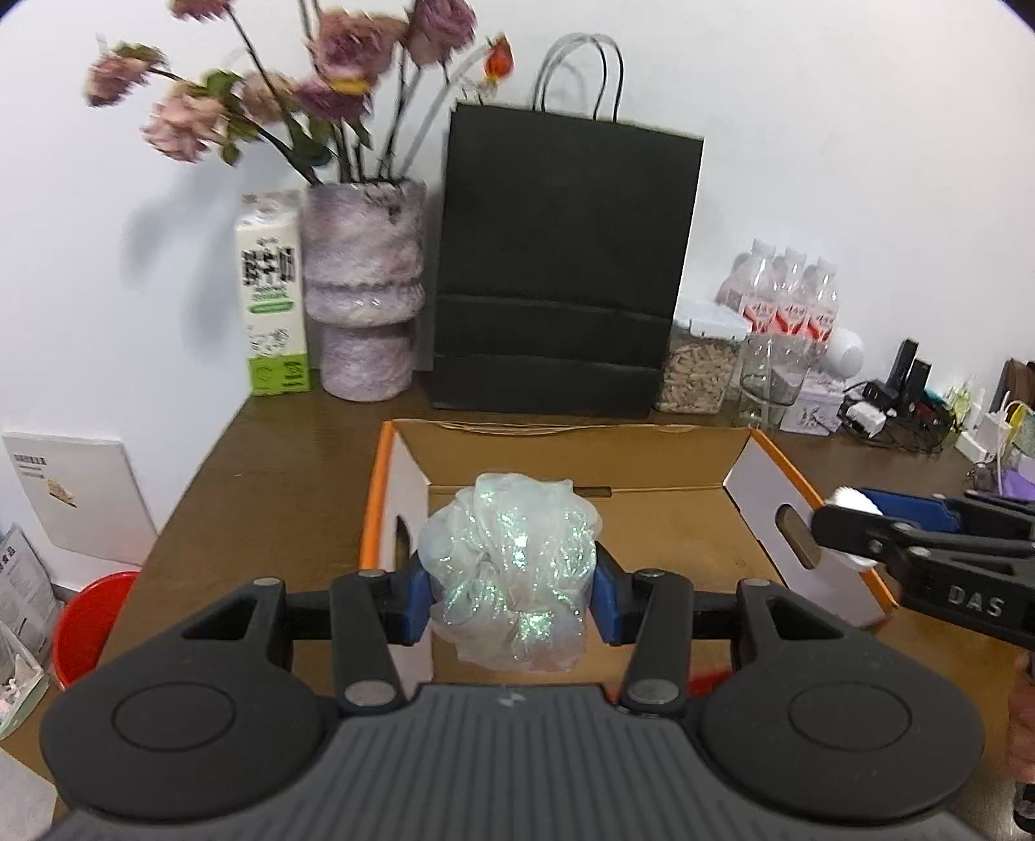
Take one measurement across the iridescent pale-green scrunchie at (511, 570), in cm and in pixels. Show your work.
Real size ≈ 4.6 cm
Edge pixels: (420, 559), (591, 584)
Size in the image = sqrt((591 - 420)^2 + (584 - 559)^2) = 173 px
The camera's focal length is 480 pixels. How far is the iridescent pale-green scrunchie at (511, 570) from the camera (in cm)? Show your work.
Depth = focal length * real size / size in the image = 480 * 4.6 / 173 = 12.8 cm
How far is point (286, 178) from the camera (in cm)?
48.3
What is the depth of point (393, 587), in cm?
10.3
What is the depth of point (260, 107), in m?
0.350
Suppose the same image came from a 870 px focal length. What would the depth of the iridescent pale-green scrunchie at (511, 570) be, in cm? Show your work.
Depth = focal length * real size / size in the image = 870 * 4.6 / 173 = 23.1 cm
